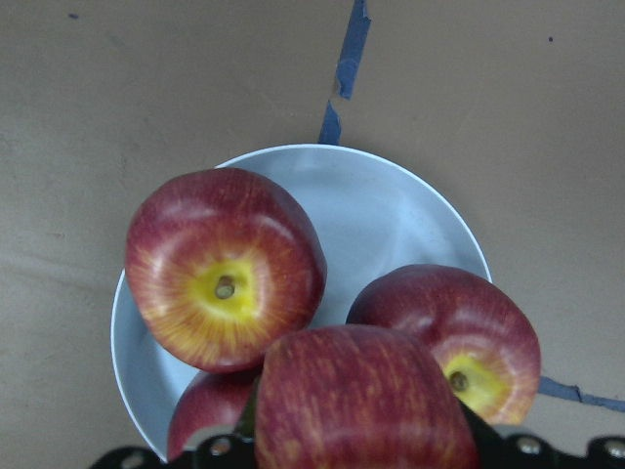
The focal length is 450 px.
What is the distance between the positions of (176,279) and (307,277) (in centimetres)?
4.5

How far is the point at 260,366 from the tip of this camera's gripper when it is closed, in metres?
0.038

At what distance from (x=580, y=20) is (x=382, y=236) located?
0.144m

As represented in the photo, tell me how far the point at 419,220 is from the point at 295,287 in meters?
0.087

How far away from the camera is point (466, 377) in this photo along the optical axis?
172 millimetres

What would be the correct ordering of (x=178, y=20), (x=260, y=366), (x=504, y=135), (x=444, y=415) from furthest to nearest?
1. (x=504, y=135)
2. (x=178, y=20)
3. (x=260, y=366)
4. (x=444, y=415)

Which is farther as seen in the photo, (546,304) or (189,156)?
(546,304)

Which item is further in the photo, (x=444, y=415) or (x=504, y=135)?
(x=504, y=135)

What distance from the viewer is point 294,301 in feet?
0.528

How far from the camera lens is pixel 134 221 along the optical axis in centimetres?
16.0

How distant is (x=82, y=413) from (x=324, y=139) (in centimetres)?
18.6

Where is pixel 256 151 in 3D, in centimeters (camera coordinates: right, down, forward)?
(-2.5, -3.7, 19.8)

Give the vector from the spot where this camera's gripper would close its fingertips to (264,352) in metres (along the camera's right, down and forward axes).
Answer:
(-0.030, -0.016, 0.004)

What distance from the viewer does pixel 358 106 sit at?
0.218m

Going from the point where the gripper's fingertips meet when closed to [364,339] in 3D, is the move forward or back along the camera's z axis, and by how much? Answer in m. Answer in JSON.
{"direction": "back", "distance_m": 0.038}

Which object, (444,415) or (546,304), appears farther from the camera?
(546,304)

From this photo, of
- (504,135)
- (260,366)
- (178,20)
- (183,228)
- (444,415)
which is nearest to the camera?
(444,415)

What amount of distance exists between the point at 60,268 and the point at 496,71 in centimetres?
23.3

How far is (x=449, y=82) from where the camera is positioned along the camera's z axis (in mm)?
220

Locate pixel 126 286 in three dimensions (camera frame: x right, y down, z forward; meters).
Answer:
(-0.085, 0.023, 0.205)

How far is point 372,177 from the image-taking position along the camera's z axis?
0.210 meters

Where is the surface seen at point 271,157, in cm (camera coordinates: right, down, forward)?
(-1.9, -3.5, 20.1)

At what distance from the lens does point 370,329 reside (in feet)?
0.427

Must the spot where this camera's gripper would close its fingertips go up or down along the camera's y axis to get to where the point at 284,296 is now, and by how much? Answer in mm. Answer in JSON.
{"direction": "up", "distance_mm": 36}

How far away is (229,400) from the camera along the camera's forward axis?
176mm

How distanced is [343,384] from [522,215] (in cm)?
16.7

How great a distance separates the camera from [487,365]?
0.169 metres
